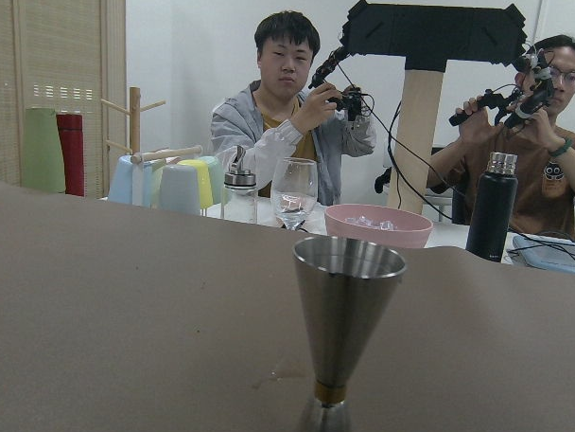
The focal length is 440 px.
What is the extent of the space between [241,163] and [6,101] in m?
1.151

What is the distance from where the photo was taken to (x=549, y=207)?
1.452 m

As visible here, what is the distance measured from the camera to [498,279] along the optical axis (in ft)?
1.678

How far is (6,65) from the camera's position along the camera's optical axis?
1416mm

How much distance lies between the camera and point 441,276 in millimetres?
501

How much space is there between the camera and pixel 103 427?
0.233 metres

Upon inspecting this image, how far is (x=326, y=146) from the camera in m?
1.416

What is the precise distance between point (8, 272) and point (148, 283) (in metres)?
0.131

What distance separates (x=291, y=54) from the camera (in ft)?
4.157

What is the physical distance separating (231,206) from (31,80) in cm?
123.2

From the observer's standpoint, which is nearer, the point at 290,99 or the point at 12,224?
the point at 12,224

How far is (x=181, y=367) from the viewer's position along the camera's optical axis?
29.1 cm

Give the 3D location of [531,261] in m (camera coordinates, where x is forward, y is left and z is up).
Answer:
(0.859, -0.479, -0.088)

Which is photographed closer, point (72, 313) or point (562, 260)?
point (72, 313)

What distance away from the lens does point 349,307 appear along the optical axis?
0.547 ft

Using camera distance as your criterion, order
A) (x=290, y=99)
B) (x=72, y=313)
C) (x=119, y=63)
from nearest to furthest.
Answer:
(x=72, y=313) < (x=290, y=99) < (x=119, y=63)

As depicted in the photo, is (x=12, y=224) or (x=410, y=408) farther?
(x=12, y=224)

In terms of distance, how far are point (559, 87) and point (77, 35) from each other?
1.712m

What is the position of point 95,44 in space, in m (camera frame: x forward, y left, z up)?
(1.793, 0.776, 0.696)

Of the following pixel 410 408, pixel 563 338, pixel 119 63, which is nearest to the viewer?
pixel 410 408

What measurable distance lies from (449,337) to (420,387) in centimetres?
8.5

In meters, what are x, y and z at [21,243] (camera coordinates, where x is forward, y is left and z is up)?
(0.492, 0.297, -0.030)

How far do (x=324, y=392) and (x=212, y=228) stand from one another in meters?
0.438
